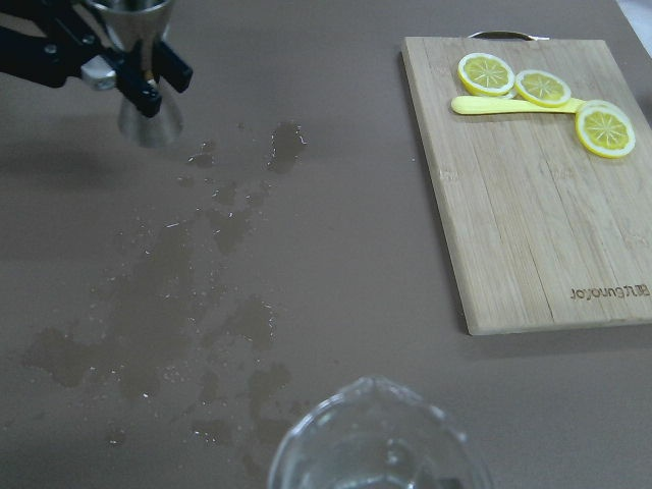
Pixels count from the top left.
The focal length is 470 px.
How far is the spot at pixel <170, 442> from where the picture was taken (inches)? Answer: 12.4
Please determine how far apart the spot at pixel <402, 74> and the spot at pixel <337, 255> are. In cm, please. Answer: 23.2
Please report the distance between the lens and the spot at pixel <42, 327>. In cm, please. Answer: 34.4
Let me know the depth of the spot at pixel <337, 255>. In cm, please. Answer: 39.5
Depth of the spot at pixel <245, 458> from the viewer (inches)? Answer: 12.4
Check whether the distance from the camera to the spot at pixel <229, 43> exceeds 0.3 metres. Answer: yes
